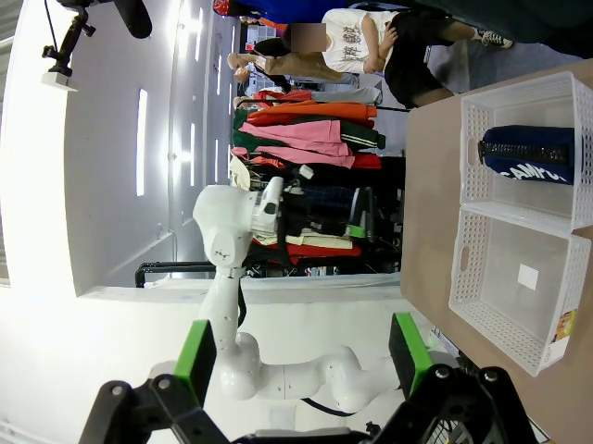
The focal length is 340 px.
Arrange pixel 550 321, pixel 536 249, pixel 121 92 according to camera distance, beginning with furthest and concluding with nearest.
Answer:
pixel 121 92 > pixel 536 249 > pixel 550 321

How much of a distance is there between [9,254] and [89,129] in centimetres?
108.3

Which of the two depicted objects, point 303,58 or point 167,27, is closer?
point 303,58

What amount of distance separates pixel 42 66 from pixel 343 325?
2.626m

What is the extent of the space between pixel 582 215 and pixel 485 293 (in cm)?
33.2

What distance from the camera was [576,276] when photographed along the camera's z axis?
0.345m

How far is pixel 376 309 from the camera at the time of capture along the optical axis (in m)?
2.063

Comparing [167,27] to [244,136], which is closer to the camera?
[244,136]

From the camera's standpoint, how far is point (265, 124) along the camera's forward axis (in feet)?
6.234

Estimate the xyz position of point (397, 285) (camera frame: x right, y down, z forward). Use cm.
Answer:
(71.4, 41.5, 232.5)

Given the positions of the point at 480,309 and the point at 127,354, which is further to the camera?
the point at 127,354

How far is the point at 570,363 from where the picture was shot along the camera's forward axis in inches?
14.25

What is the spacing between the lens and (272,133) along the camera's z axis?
1.859m

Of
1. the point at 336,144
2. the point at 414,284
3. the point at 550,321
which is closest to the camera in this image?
the point at 550,321

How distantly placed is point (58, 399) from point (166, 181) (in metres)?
2.775

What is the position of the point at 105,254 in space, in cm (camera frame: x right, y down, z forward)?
(-149.8, 21.2, 232.3)

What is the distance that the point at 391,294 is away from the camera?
2.130 metres

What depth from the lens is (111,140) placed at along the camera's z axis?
2400 mm

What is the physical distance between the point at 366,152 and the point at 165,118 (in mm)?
2872

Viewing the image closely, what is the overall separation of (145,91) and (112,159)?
1068 mm

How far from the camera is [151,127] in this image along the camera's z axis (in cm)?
333.6

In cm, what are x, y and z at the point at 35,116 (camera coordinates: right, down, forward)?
(-168.7, -72.0, 161.0)

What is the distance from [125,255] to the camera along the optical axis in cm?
270.5
